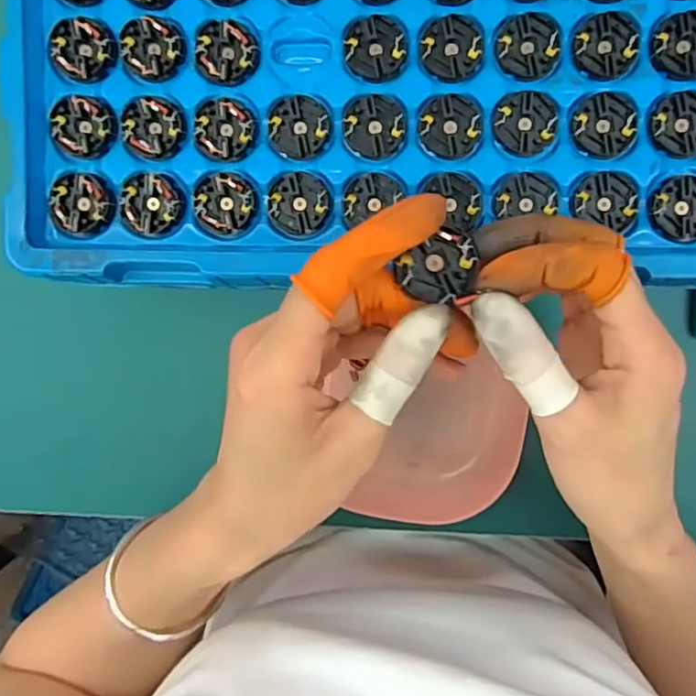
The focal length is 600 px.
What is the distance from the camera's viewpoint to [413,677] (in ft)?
0.819

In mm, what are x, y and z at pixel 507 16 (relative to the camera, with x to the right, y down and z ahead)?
(80, -166, 271)

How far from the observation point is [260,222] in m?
0.306

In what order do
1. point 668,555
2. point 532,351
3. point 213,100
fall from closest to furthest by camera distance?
point 532,351
point 668,555
point 213,100

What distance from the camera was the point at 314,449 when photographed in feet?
0.712

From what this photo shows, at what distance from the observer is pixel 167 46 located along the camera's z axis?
0.973 feet

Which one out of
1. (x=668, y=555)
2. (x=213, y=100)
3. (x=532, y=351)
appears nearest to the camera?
(x=532, y=351)

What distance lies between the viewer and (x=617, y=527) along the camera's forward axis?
0.224m

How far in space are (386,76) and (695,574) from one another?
270 millimetres

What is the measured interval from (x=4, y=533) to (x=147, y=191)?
97.3 centimetres

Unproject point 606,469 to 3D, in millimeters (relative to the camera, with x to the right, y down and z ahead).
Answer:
(94, 42, 214)

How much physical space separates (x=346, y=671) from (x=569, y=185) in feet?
0.772

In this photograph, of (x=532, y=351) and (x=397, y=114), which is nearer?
(x=532, y=351)

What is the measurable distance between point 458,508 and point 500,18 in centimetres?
27.3

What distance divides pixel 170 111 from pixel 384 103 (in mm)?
109

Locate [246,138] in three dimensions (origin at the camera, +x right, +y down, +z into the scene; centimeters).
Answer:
(-5.0, -10.8, 29.8)

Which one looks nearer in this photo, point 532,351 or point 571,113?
point 532,351

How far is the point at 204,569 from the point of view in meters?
0.250

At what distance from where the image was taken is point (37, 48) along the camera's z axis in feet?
0.999

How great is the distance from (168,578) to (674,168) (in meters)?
0.298

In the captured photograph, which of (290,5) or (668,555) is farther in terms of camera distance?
(290,5)

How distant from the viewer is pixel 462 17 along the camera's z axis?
0.898ft

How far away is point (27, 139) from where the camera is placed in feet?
1.009
